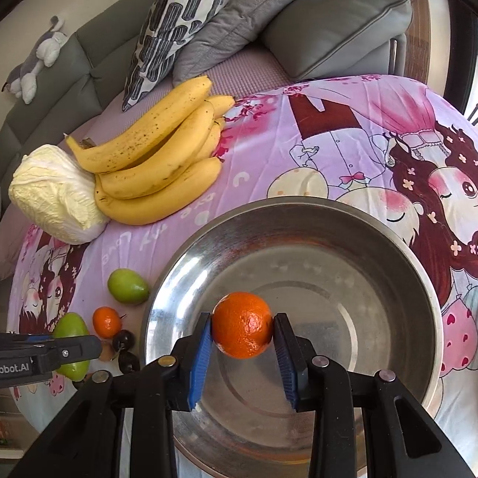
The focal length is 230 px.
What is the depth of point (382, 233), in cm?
14.0
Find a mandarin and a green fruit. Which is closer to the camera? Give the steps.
Mandarin: at (241, 317), depth ≈ 11.2 cm
Green fruit: at (127, 286), depth ≈ 21.0 cm
Comparison: 11.2 < 21.0
Closer to the camera: mandarin
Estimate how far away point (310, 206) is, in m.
0.167
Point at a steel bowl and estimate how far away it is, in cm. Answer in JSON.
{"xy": [351, 288], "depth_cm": 16.5}
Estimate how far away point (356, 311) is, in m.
0.158
